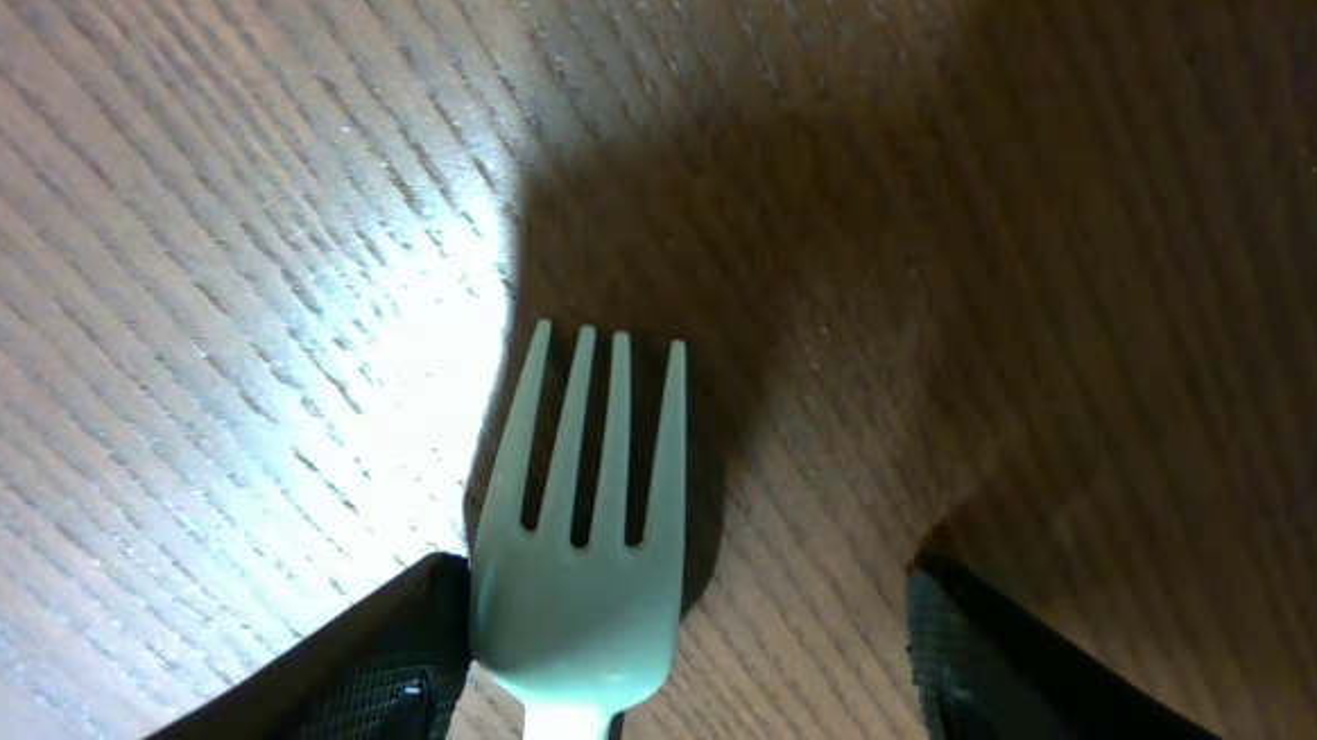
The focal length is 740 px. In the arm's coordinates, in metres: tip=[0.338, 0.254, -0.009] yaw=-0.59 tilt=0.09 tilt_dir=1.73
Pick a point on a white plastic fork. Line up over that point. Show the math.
White plastic fork: pixel (575, 605)
Going straight down, the gripper lands at: (677, 594)
Error right in the image ≈ -0.011 m
Error up in the image ≈ 0.007 m
Image right, in the arm's axes = (cos(yaw), sin(yaw)) = (cos(-0.59), sin(-0.59)) = (0.831, -0.556)
Image up, in the arm's axes = (-sin(yaw), cos(yaw)) = (0.556, 0.831)
Move = error right × image right + error up × image up = -0.011 × (0.831, -0.556) + 0.007 × (0.556, 0.831) = (-0.005, 0.012) m
Target = tip + move = (0.338, 0.254) + (-0.005, 0.012) = (0.333, 0.266) m
Length of the move = √((-0.005)² + 0.012²) = 0.013 m
Already lined up (within 0.02 m)? 0.013 < 0.02, so yes
